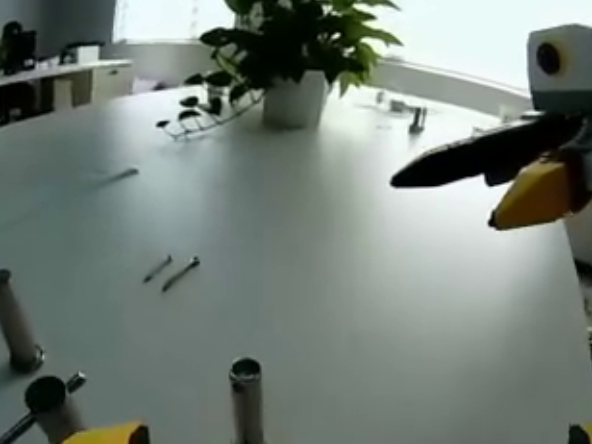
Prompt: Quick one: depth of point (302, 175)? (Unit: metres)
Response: 0.574 m

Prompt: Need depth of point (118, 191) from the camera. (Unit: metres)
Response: 0.474 m

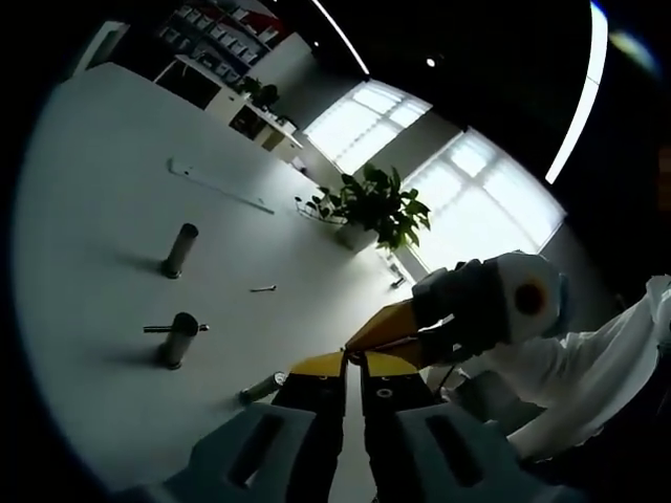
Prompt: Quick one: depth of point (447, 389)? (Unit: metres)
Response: 1.436 m

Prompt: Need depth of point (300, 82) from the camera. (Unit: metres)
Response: 4.194 m

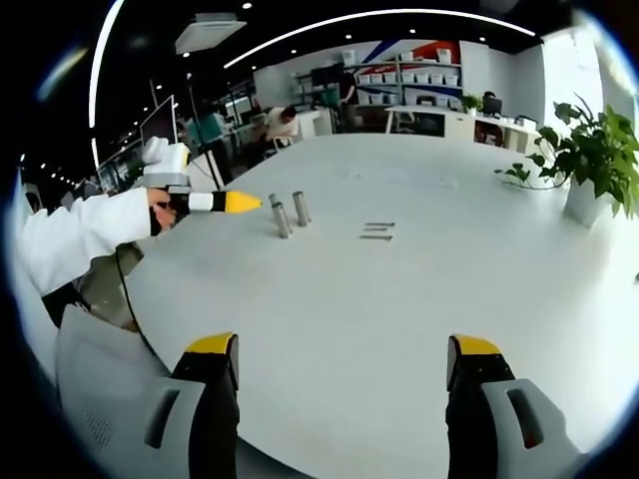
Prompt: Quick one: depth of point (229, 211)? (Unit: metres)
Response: 0.264 m

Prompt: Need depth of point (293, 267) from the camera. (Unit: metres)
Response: 0.314 m

